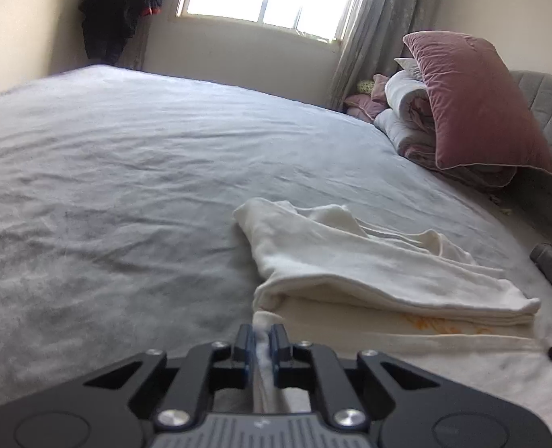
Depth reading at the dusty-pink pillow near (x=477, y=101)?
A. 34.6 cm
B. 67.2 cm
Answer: B
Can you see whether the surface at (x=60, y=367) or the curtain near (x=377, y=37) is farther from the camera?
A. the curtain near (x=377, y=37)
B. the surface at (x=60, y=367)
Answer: A
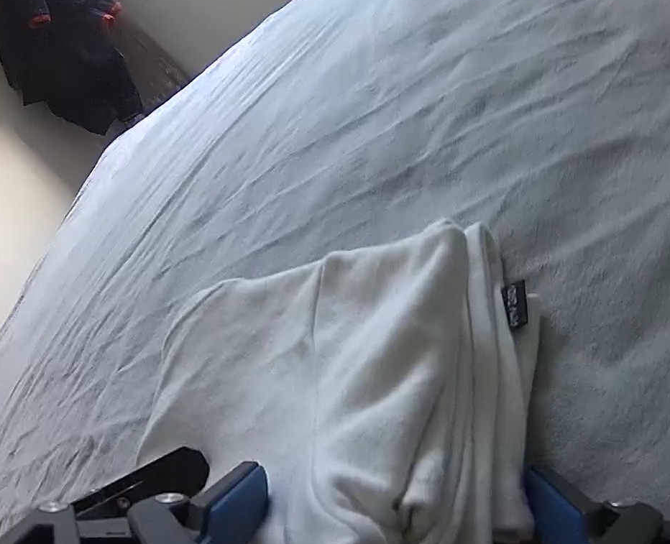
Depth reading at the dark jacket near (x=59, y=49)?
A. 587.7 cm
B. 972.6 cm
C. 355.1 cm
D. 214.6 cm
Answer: D
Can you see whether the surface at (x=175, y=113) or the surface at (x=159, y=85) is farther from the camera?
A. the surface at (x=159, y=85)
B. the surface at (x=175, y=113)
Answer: A
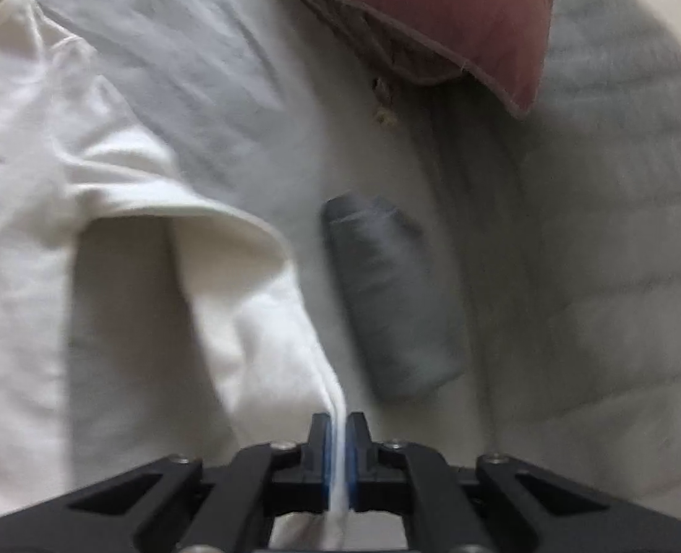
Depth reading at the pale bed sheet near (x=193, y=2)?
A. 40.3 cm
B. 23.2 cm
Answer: A
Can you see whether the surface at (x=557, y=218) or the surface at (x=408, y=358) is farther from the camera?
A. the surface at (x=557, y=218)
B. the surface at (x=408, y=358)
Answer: A
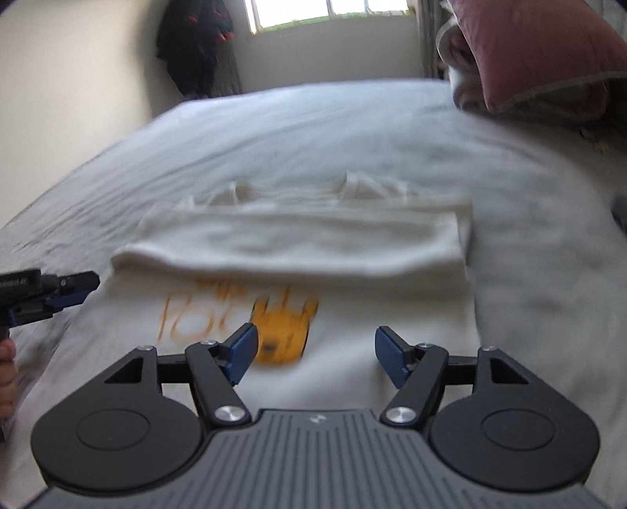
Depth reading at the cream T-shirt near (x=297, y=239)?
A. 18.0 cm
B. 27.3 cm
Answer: B
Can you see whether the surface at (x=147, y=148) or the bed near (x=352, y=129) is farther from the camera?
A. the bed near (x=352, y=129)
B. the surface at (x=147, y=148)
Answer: B
